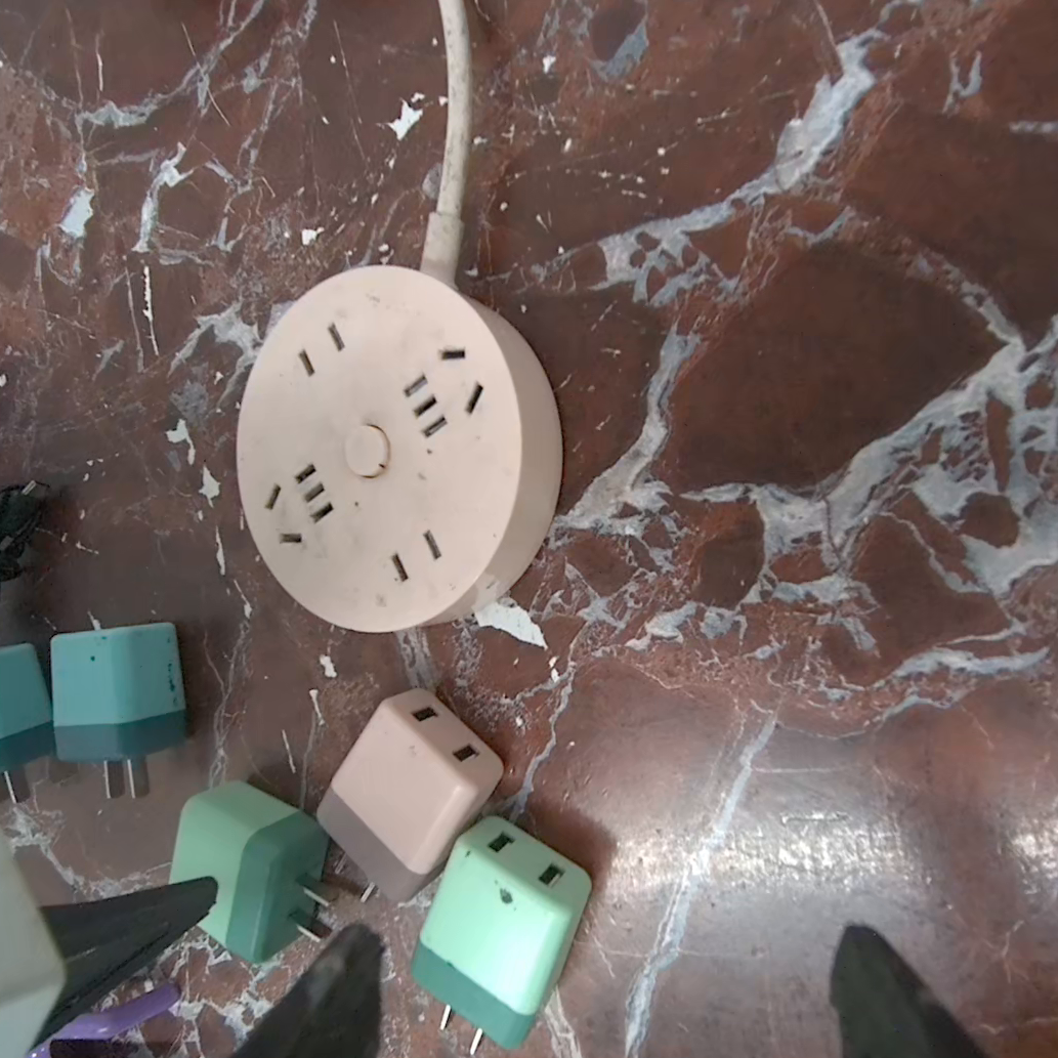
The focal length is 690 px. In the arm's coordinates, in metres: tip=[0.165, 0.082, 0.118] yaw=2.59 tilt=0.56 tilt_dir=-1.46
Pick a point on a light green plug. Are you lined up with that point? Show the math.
Light green plug: pixel (503, 931)
Where the gripper would land: (730, 733)
Error right in the image ≈ -0.060 m
Error up in the image ≈ -0.052 m
Image right, in the arm's axes = (cos(yaw), sin(yaw)) = (cos(2.59), sin(2.59)) = (-0.852, 0.524)
Image up, in the arm's axes = (-sin(yaw), cos(yaw)) = (-0.524, -0.852)
Move = error right × image right + error up × image up = -0.060 × (-0.852, 0.524) + (-0.052) × (-0.524, -0.852) = (0.078, 0.013) m
Target = tip + move = (0.165, 0.082) + (0.078, 0.013) = (0.243, 0.095) m
Distance to move = √(0.078² + 0.013²) = 0.079 m
Lined up (within 0.02 m)? 0.079 ≥ 0.02, so no
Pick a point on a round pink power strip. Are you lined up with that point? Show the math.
Round pink power strip: pixel (397, 448)
Where the gripper would land: (730, 733)
Error right in the image ≈ -0.091 m
Error up in the image ≈ 0.078 m
Image right, in the arm's axes = (cos(yaw), sin(yaw)) = (cos(2.59), sin(2.59)) = (-0.852, 0.524)
Image up, in the arm's axes = (-sin(yaw), cos(yaw)) = (-0.524, -0.852)
Move = error right × image right + error up × image up = -0.091 × (-0.852, 0.524) + 0.078 × (-0.524, -0.852) = (0.037, -0.114) m
Target = tip + move = (0.165, 0.082) + (0.037, -0.114) = (0.202, -0.032) m
Distance to move = √(0.037² + (-0.114)²) = 0.120 m
Lined up (within 0.02 m)? 0.120 ≥ 0.02, so no
